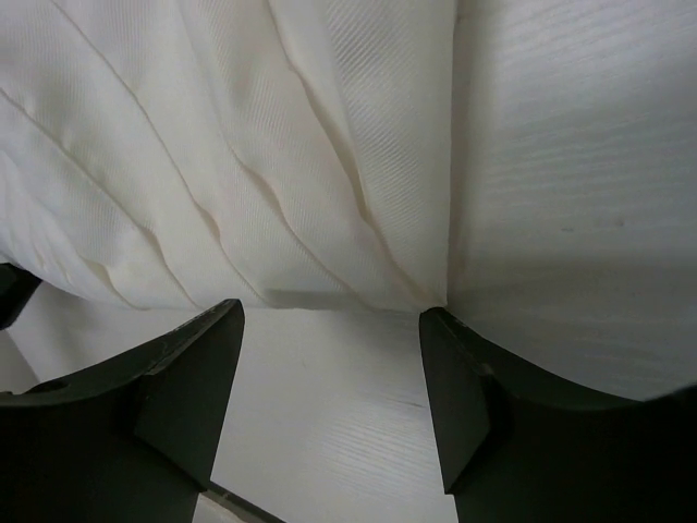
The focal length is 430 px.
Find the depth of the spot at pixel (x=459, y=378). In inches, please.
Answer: 4.0 inches.
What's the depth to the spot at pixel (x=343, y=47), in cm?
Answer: Roughly 11.1 centimetres.
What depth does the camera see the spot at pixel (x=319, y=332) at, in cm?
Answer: 19.3 centimetres or so.
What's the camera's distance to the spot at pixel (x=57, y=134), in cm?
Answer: Roughly 21.8 centimetres from the viewpoint.
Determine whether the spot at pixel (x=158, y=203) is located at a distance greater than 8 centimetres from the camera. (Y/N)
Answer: Y.
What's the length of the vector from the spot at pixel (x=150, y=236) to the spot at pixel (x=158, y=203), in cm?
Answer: Around 1.9 centimetres, point to point.
